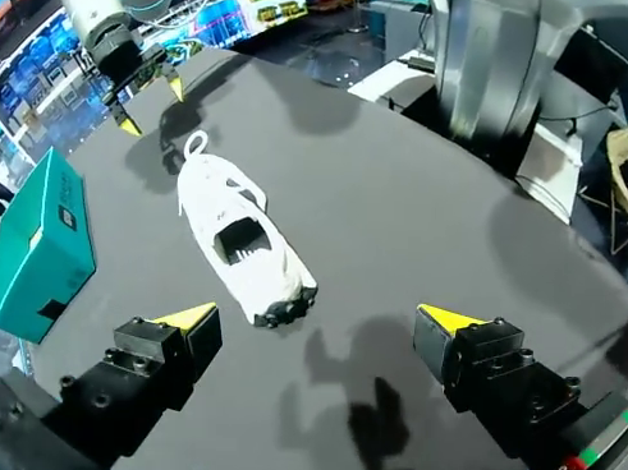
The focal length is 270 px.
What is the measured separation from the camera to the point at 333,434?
239 mm

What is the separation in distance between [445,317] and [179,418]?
0.356 metres

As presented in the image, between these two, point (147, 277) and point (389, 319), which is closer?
point (389, 319)

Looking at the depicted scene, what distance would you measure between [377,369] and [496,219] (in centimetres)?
25.9

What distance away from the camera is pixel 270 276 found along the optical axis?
0.236 m

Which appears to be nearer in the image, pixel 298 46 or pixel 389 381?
pixel 389 381

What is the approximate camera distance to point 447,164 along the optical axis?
14.76 inches

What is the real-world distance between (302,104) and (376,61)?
1.923 metres

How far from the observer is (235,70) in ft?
2.049

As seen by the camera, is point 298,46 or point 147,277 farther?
point 298,46

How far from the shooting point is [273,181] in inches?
16.18

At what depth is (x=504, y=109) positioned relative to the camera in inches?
20.69

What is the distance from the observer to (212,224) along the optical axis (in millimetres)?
270

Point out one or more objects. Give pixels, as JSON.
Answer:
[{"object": "shoe", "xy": [243, 242]}]

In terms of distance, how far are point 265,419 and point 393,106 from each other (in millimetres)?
869

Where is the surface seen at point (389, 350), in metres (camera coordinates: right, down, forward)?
(0.082, 0.131, 0.275)

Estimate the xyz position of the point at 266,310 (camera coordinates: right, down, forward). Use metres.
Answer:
(-0.045, 0.072, 0.247)

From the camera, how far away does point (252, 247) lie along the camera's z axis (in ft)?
1.170
